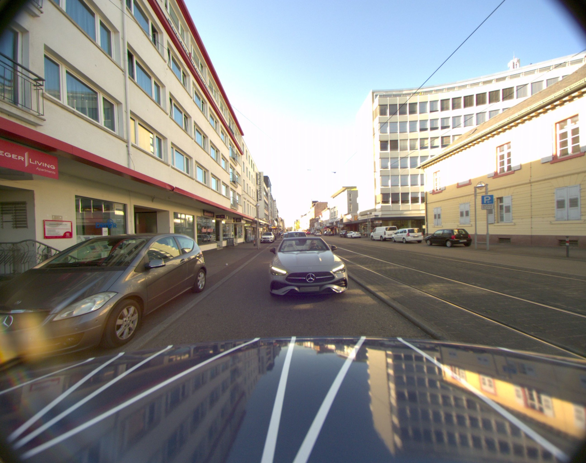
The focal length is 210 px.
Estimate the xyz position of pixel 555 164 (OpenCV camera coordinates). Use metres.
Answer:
(16.12, -4.27, 12.69)

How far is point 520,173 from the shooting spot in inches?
576

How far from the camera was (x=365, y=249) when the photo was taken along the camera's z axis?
16.2m

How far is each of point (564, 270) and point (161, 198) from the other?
16.4 meters

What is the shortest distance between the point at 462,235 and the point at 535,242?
3894 mm

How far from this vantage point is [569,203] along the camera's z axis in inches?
478

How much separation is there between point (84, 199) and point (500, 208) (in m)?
25.0

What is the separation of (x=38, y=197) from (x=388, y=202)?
40.4 metres

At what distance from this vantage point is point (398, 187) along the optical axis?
37.2 metres

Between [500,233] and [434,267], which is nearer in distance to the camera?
[434,267]

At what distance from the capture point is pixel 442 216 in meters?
22.2

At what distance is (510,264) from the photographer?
9.02 meters

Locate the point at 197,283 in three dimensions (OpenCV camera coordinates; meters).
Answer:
(-2.54, 1.29, 5.41)

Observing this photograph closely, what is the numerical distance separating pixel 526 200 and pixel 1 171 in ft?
78.6

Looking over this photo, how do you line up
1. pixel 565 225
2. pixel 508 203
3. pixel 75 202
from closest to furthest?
pixel 75 202 < pixel 565 225 < pixel 508 203

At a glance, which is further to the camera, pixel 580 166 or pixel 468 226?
pixel 468 226

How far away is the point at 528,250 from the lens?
12886 mm

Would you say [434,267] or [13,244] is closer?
[13,244]

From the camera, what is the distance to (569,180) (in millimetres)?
12096

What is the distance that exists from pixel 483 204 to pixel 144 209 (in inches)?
772

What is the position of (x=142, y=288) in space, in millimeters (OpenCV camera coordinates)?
(-2445, 887, 3318)

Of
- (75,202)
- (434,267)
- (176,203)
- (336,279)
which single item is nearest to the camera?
(336,279)

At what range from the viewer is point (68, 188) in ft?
19.9
